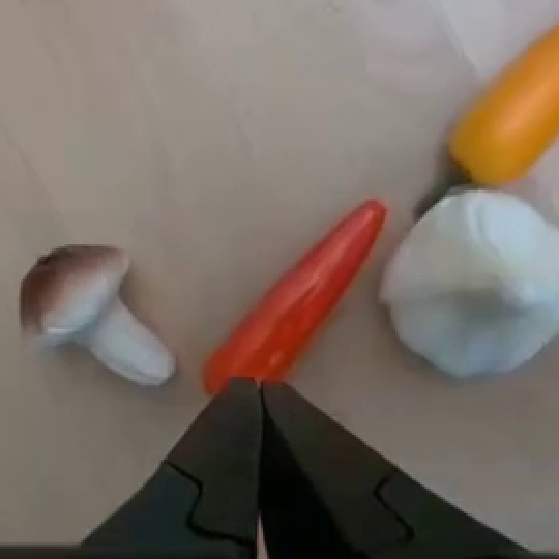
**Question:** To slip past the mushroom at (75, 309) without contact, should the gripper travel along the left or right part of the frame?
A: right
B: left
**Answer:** A

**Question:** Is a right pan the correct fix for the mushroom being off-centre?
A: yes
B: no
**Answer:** B

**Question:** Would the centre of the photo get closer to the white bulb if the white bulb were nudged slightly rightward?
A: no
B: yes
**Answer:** A

